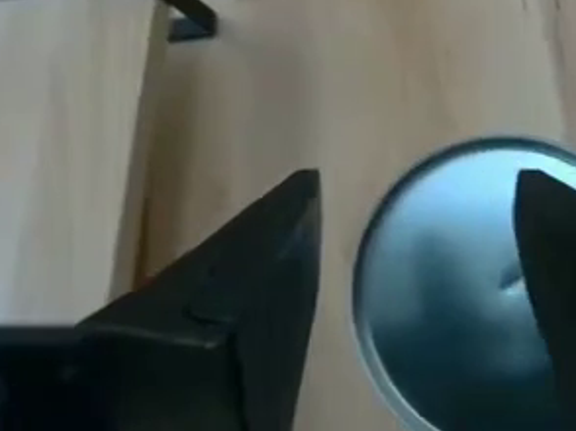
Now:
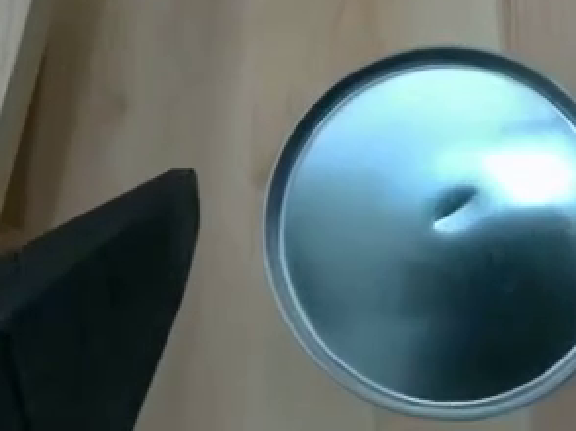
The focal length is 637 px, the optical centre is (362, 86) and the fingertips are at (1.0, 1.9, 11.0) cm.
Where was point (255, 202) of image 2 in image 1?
[344, 276]
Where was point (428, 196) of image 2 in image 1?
[488, 269]
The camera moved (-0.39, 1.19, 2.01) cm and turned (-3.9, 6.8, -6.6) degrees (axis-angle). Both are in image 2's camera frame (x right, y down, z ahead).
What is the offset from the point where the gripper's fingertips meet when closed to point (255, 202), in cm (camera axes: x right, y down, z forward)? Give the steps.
In image 1: (344, 276)
Lens distortion: small
Without the rotation = (344, 276) rotated by (3.9, -6.8, 6.6) degrees = (250, 224)
Parallax in y = 224 - 202 = 22 px
Pixels from centre = 224 - 86 = 138 px
Depth = (focal length * move down - pixels from centre * move ahead) / parallax = (637 * 1.19 - 138 * 2.01) / 22 = (758.03 - 277.38) / 22 = 480.65 / 22 = 21.8 cm
Right of the camera = (x - centre x) * depth / focal length = (255 - 362) * 21.8 / 637 = -3.7 cm
Down from the camera = (y - centre y) * depth / focal length = (202 - 86) * 21.8 / 637 = 4.0 cm
From the fingertips = (right, down, depth) - fingertips = (-3.7, 4.0, 21.8) - (1.0, 1.9, 11.0) = (-4.7, 2.1, 10.8) cm
Would the fingertips close on that exact spot? no
